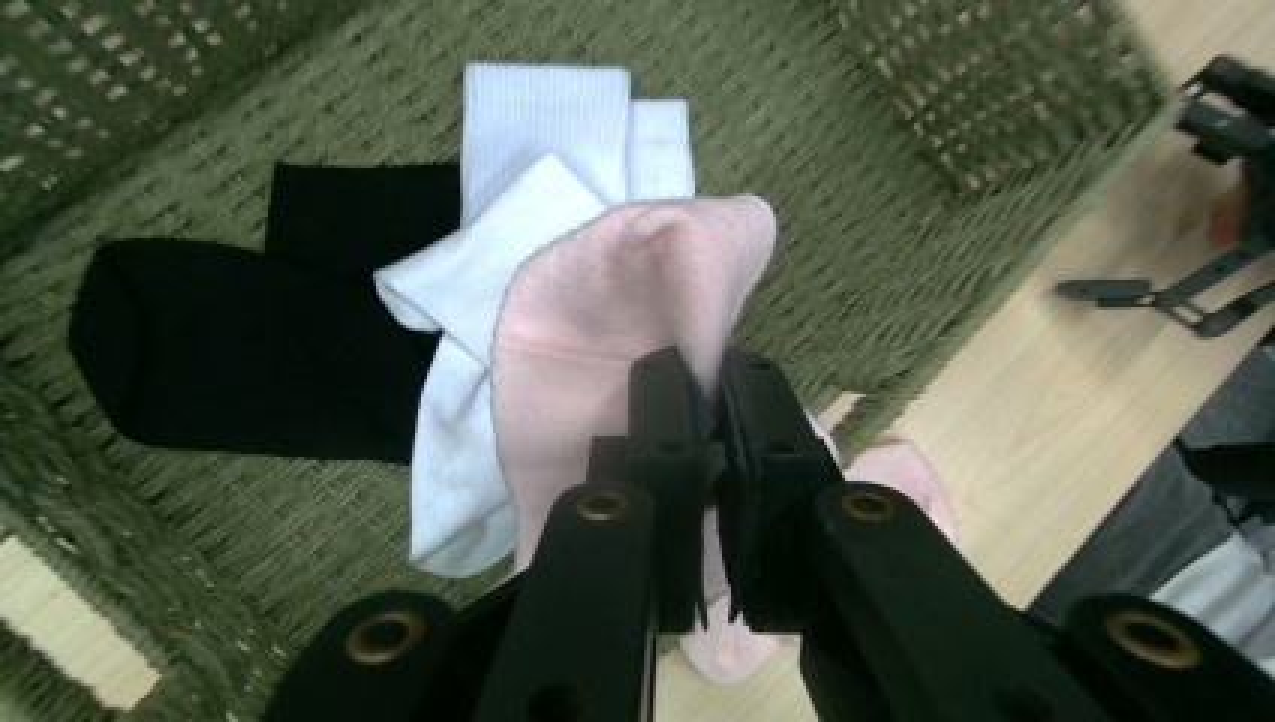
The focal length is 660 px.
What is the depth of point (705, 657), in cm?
30.2
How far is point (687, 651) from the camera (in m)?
0.303
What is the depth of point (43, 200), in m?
0.243
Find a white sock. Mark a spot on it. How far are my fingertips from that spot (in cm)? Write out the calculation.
Where the fingertips would meet: at (693, 404), depth ≈ 11.4 cm
White sock: at (542, 109), depth ≈ 27.3 cm
Ahead = object depth − fingertip depth = 27.3 − 11.4 = 15.9 cm
Right of the fingertips ≈ -4.9 cm
Down from the fingertips ≈ -11.3 cm
Distance = √(ahead² + right² + down²) = √(15.9² + (-4.9)² + (-11.3)²) = 20.1 cm
